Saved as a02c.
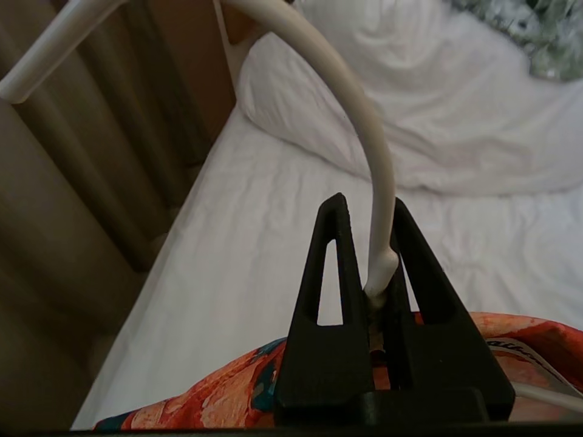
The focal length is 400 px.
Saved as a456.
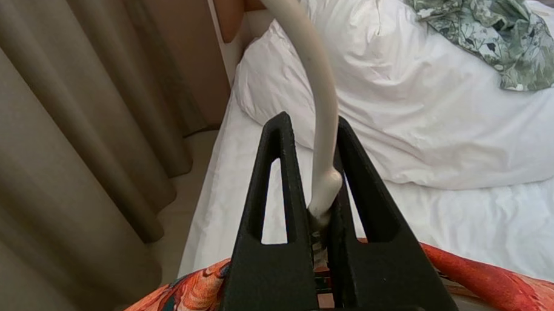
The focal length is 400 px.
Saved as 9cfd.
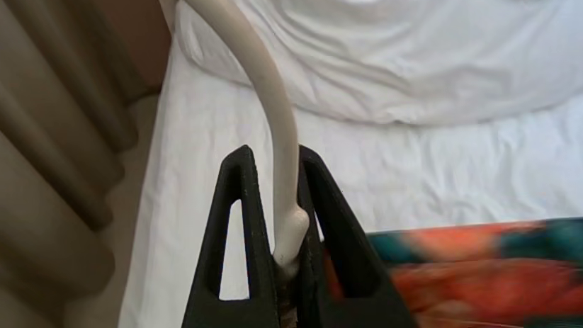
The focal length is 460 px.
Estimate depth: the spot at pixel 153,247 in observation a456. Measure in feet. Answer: Around 6.1 ft.
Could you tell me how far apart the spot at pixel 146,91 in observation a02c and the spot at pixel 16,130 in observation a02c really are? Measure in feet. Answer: Just about 2.2 ft.
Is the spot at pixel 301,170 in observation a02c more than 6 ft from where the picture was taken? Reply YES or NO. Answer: NO.
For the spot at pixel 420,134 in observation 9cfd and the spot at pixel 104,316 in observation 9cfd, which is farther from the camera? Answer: Looks like the spot at pixel 104,316 in observation 9cfd.
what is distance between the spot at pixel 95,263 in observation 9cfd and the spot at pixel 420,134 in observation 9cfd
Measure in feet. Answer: Straight line: 4.2 ft.
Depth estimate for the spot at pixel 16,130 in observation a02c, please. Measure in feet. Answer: Depth: 4.3 ft.
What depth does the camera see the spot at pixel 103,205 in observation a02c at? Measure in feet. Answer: Looks like 5.2 ft.
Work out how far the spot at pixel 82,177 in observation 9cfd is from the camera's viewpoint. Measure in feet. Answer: Roughly 5.9 ft from the viewpoint.
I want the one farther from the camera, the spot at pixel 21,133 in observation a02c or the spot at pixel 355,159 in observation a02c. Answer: The farther one is the spot at pixel 21,133 in observation a02c.
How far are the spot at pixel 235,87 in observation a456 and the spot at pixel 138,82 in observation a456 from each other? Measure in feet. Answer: Roughly 2.3 ft in a straight line.
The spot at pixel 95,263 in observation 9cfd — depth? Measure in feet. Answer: Approximately 5.5 ft.
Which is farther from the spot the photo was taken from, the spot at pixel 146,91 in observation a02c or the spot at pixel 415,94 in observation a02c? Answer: The spot at pixel 146,91 in observation a02c.
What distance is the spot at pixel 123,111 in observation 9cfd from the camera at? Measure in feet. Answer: Roughly 6.9 ft from the viewpoint.
